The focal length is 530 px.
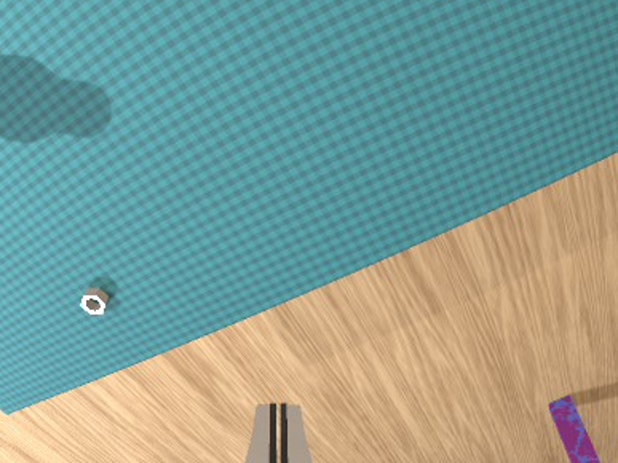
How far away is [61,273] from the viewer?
39.0 centimetres

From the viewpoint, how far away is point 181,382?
134.7 centimetres

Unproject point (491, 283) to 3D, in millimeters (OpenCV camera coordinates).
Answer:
(439, 121, 1216)

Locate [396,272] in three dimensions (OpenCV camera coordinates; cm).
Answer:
(20.0, 9.1, 118.4)

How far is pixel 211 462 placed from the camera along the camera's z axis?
61.29 inches

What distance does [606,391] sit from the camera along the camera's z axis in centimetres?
148.9

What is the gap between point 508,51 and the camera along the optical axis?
0.316 m

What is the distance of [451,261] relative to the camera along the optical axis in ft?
3.855

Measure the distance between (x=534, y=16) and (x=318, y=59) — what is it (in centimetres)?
14.5

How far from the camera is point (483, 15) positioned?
303mm

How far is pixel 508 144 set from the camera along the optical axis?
35.1 cm
